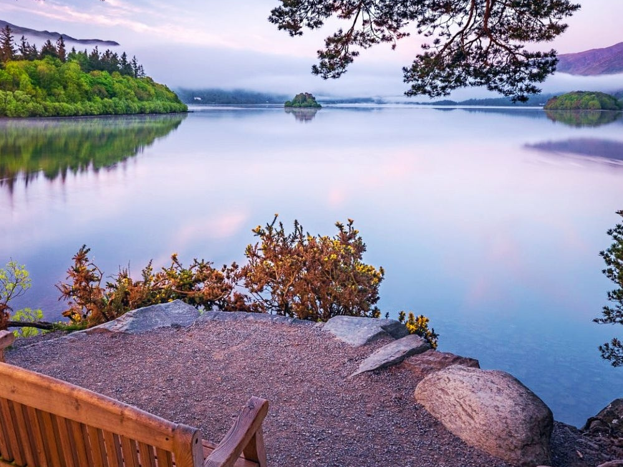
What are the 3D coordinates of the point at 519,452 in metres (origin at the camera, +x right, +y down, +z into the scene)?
(1.40, 1.53, 3.87)

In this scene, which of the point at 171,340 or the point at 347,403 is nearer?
the point at 347,403

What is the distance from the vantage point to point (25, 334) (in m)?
6.16

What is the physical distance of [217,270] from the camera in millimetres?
7644

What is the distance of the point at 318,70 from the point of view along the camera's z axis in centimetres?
709

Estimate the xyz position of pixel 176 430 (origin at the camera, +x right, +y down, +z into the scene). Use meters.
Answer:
(-0.46, 0.66, 1.66)

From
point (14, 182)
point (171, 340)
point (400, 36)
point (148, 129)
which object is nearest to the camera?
point (171, 340)

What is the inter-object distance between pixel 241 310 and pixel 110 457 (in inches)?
220

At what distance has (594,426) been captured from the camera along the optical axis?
5370 millimetres

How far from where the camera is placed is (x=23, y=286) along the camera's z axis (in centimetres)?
850

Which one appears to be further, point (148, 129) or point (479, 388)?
point (148, 129)

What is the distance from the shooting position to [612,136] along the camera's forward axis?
54.8m

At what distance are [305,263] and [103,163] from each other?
29457 millimetres

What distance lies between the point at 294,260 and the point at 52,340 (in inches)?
134

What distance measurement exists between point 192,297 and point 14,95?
6011 cm

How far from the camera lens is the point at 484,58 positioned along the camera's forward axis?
6400 mm

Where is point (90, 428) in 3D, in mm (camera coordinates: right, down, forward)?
(-854, 754, 1861)

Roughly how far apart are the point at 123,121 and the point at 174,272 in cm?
7546

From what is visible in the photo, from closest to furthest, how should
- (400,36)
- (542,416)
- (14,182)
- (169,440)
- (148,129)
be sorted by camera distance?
(169,440)
(542,416)
(400,36)
(14,182)
(148,129)

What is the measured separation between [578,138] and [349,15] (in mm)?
56157

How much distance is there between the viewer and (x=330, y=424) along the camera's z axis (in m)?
4.14

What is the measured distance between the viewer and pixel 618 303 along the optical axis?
6606 mm
